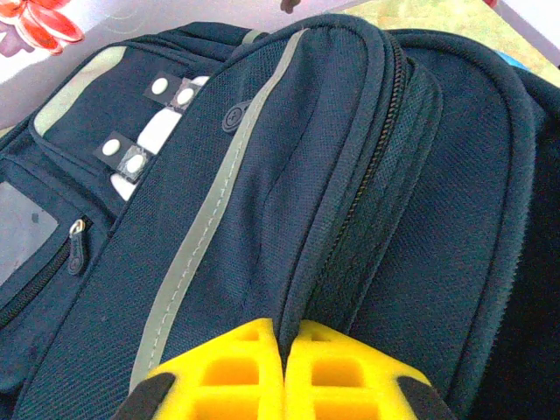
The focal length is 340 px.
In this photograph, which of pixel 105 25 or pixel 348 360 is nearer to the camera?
pixel 348 360

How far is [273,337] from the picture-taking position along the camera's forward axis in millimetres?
79

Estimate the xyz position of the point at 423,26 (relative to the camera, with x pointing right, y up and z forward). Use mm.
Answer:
(204, 259, 482)

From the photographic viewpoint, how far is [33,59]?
1.088 ft

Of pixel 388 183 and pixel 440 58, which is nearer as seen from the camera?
pixel 388 183

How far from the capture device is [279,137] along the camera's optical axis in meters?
0.117

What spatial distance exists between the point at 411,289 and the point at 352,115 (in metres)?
0.050

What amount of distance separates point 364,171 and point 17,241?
0.957 ft

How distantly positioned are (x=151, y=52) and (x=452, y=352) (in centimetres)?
35.2

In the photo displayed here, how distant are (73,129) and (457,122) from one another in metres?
0.311

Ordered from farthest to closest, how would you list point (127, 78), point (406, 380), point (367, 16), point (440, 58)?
point (367, 16) > point (127, 78) > point (440, 58) > point (406, 380)

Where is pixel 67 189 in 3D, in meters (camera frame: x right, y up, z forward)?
(-0.174, 0.017, 0.280)

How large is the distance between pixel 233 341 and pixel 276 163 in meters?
0.060

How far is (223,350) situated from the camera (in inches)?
2.87

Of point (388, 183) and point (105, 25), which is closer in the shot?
point (388, 183)

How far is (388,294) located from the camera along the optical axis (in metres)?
0.093

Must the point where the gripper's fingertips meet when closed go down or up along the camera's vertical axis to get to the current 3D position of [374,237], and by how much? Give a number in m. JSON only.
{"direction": "up", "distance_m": 0.022}

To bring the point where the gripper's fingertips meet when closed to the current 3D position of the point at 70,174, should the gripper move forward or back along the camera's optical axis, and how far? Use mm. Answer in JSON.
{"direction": "forward", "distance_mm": 190}

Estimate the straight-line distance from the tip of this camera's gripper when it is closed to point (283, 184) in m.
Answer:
0.040

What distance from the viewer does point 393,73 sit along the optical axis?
95 millimetres

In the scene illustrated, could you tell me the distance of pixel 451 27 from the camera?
1.592 feet

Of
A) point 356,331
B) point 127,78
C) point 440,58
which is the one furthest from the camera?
point 127,78

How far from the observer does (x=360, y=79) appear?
0.319 ft

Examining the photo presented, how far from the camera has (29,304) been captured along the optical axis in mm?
241

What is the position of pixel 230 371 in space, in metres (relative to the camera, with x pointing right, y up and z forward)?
(-0.010, -0.034, 0.071)

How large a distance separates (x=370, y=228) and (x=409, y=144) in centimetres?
2.7

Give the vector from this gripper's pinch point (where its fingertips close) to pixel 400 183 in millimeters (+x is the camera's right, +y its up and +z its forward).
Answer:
(33, 37, 1)
